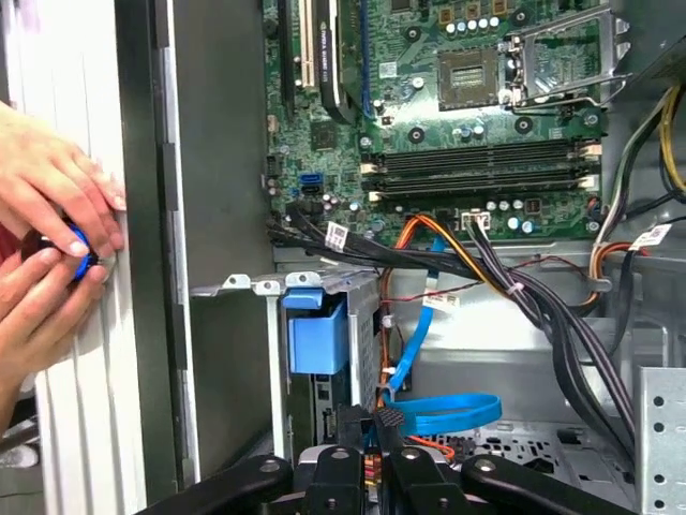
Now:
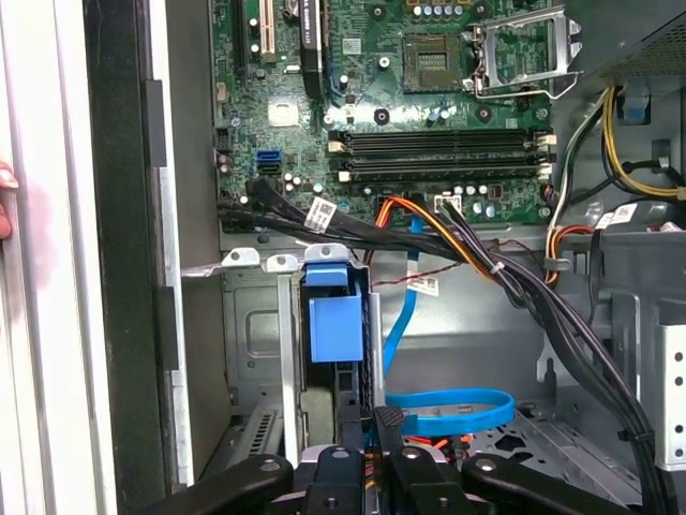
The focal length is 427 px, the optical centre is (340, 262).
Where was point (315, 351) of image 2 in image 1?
[294, 363]
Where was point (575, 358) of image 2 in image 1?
[573, 388]
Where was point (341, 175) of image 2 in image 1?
[371, 195]
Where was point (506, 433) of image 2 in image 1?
[539, 457]
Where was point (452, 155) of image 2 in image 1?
[489, 169]
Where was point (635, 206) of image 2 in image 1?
[668, 227]
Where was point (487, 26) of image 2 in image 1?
[525, 34]
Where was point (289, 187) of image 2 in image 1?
[327, 206]
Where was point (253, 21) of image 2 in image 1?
[296, 59]
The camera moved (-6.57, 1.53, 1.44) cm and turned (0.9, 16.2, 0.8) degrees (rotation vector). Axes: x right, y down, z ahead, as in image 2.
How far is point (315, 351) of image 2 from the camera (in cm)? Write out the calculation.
Same point in image 1: (294, 363)
Lens distortion: small
Without the rotation = (294, 363) rotated by (-0.9, -16.2, -0.8) degrees = (166, 380)
Shift in x = 166 − 315 = -149 px
Pixels from centre = 166 − 340 = -174 px
Depth = (focal length × move right − pixels from centre × move ahead) ÷ shift = (427 × (-6.57) − (-174) × 1.44) ÷ (-149) = (-2805.39 − (-250.56)) ÷ (-149) = -2554.83 ÷ (-149) = 17.1 cm
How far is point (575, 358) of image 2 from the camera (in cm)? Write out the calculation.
Same point in image 1: (573, 388)
Lens distortion: small
Without the rotation = (573, 388) rotated by (-0.9, -16.2, -0.8) degrees = (436, 380)
Shift in x = 436 − 575 = -139 px
Pixels from centre = 436 − 340 = 96 px
Depth = (focal length × move right − pixels from centre × move ahead) ÷ shift = (427 × (-6.57) − 96 × 1.44) ÷ (-139) = (-2805.39 − 138.24) ÷ (-139) = -2943.63 ÷ (-139) = 21.2 cm
